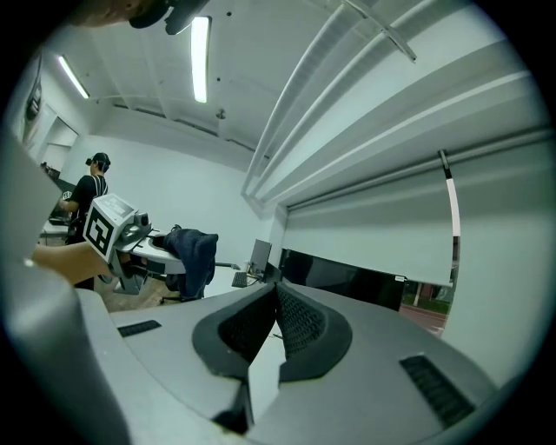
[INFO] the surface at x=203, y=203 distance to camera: 2.284 m
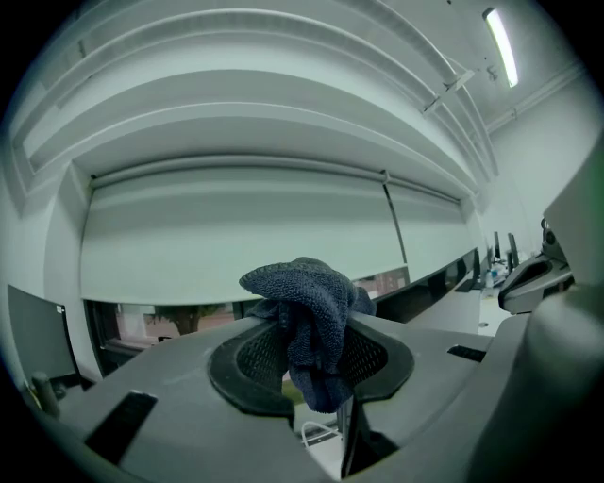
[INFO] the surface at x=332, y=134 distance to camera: 0.541 m
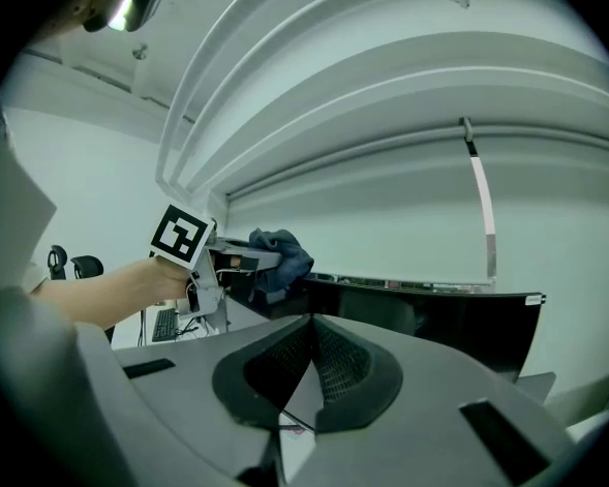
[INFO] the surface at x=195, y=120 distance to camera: 1.832 m
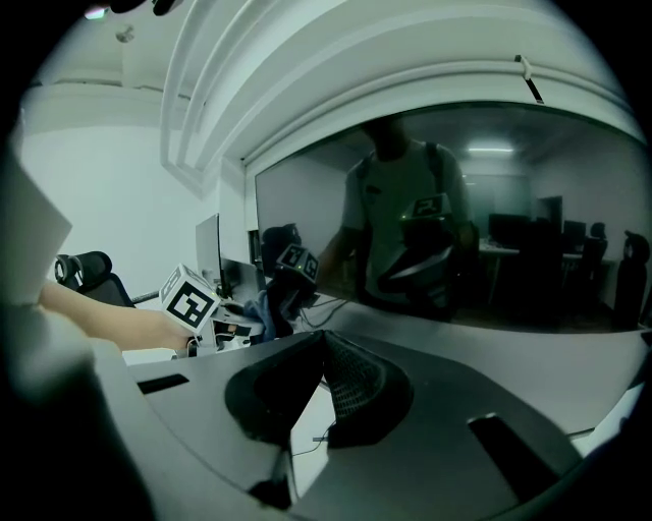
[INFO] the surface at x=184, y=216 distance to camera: 1.407 m
